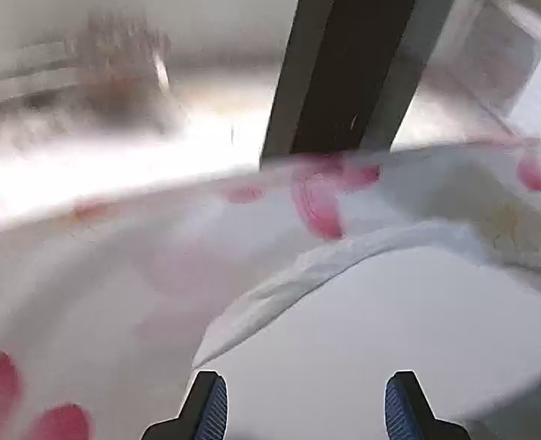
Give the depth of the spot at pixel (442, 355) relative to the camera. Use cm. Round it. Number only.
16
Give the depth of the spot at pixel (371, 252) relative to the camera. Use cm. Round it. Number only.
21
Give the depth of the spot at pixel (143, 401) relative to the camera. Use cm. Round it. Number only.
17
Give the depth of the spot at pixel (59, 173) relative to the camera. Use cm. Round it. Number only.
121
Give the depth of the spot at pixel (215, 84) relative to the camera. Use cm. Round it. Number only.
162
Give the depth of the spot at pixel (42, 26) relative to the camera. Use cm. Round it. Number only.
129
